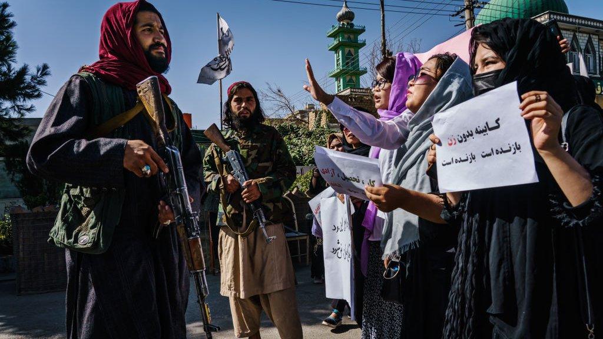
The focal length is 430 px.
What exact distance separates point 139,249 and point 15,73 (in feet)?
38.9

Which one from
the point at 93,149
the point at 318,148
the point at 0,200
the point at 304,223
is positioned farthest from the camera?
the point at 0,200

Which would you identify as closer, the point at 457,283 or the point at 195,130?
the point at 457,283

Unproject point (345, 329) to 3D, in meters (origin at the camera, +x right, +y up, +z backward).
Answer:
(0.42, -1.54, -4.15)

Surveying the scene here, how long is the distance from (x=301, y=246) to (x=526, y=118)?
21.5 feet

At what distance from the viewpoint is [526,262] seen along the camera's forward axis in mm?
1371

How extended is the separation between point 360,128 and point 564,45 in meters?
1.68

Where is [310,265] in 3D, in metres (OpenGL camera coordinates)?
(0.15, -1.62, -7.32)

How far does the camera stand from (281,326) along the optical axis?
3.27 m

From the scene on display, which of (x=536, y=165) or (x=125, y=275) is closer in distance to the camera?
(x=536, y=165)

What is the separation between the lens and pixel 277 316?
330 cm

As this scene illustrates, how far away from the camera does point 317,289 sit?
5.69m

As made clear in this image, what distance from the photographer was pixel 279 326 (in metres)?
3.28

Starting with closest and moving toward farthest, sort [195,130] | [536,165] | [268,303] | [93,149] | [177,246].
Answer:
[536,165] → [93,149] → [177,246] → [268,303] → [195,130]

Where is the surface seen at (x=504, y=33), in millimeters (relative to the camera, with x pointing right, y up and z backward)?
(723, 484, -1533)

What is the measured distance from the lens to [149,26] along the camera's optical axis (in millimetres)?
2100

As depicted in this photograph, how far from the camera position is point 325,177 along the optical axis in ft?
8.14

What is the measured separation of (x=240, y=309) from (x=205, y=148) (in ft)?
23.6

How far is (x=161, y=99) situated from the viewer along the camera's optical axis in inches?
74.1

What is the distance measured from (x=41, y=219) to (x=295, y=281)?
413 centimetres

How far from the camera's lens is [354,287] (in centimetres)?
290

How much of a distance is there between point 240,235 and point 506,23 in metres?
2.44

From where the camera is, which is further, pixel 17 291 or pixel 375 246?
pixel 17 291
